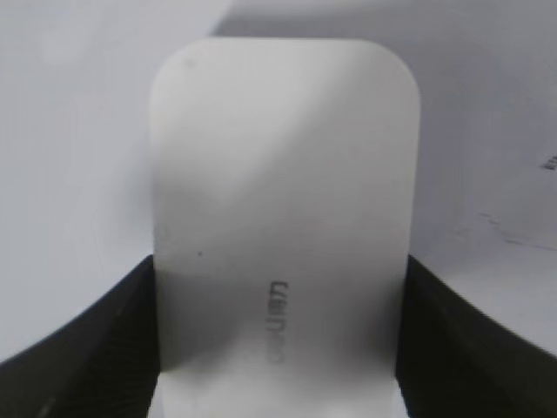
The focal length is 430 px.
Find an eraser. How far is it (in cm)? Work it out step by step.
Location: (284, 191)
Endpoints: (154, 227), (409, 227)
Apparent size = 409 - 154 = 255 px
Actual size ≈ 5.7 cm
Distance from the camera = focal length * actual size / apparent size = 430 * 5.7 / 255 = 9.6 cm
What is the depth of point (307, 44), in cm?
8.8
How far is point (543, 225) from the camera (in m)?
0.129
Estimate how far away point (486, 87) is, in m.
0.120
